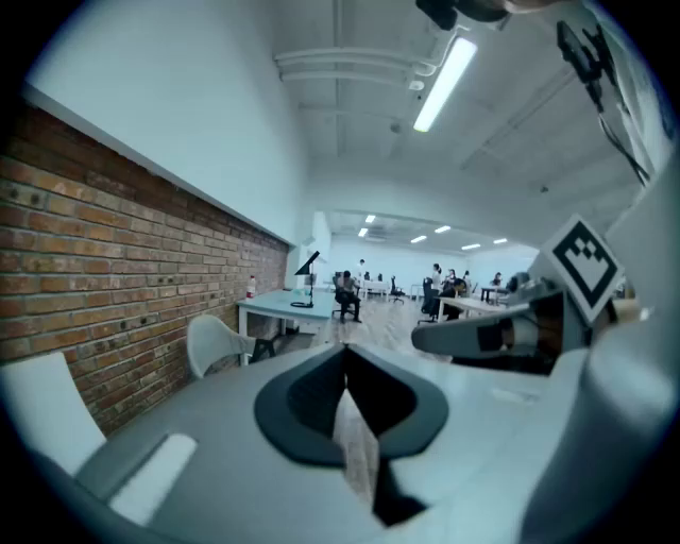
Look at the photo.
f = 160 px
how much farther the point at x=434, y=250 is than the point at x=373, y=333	6.5 feet
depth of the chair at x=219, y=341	2.4 feet
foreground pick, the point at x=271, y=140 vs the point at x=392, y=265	the point at x=271, y=140
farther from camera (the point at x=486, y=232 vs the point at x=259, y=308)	the point at x=486, y=232
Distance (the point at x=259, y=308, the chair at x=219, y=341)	1.5 feet
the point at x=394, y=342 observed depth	8.2 feet
